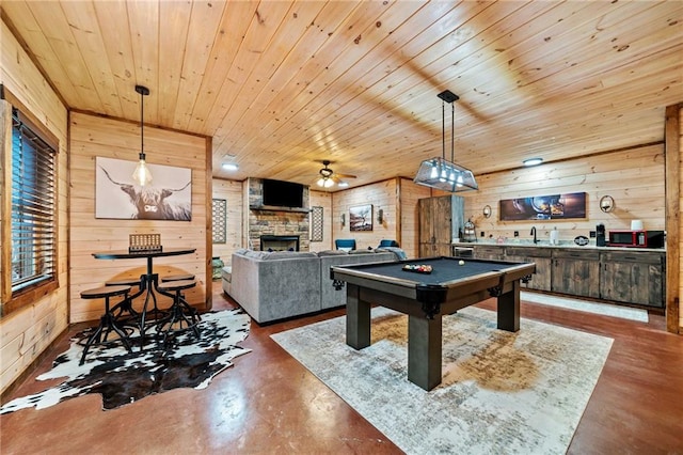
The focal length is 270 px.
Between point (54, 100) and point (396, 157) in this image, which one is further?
point (396, 157)

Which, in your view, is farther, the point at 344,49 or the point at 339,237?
the point at 339,237

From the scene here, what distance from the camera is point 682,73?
242 centimetres

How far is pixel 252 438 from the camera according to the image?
157cm

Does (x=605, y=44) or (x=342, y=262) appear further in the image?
(x=342, y=262)

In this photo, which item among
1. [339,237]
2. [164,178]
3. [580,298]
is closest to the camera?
[164,178]

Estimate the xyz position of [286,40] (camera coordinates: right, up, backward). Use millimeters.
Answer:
(-410, 1399, -2029)

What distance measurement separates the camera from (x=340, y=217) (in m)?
9.20

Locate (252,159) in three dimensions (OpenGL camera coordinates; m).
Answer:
(-1.79, 1.36, -5.45)

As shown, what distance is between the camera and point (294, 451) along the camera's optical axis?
4.85ft

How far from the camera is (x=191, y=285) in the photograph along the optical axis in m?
3.07

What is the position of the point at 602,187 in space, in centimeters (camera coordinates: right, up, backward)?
(467, 72, -486)

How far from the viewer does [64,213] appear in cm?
311

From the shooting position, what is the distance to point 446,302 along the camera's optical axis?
2125mm

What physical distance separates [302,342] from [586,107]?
162 inches

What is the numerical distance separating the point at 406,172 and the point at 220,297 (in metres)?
4.83

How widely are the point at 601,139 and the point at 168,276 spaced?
673 centimetres

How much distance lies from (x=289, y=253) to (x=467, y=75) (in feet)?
9.23

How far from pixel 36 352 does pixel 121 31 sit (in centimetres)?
277

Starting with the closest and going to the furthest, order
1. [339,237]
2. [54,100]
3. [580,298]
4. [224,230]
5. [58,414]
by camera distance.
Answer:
1. [58,414]
2. [54,100]
3. [580,298]
4. [224,230]
5. [339,237]

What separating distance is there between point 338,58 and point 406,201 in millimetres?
5263

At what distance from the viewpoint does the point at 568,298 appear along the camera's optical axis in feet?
15.4

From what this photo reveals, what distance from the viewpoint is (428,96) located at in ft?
9.31
